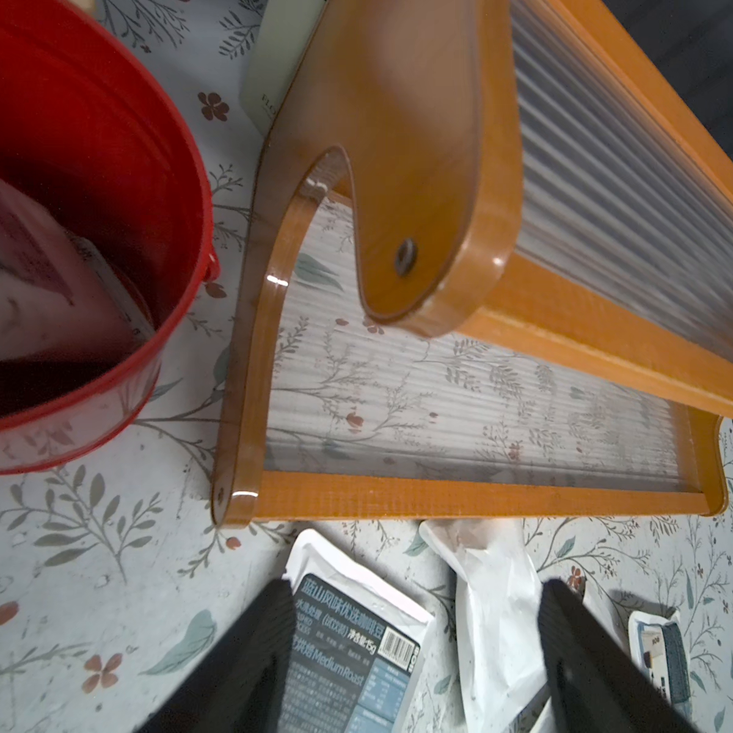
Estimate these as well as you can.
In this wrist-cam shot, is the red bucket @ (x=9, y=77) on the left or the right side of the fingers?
left

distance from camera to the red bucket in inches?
about 4 inches

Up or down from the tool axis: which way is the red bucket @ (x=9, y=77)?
up

